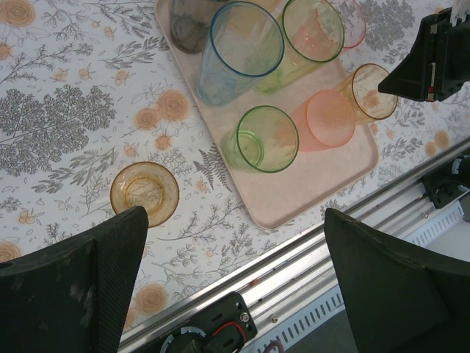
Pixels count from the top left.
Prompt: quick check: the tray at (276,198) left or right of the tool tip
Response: right

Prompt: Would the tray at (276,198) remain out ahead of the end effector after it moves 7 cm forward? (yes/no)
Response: yes

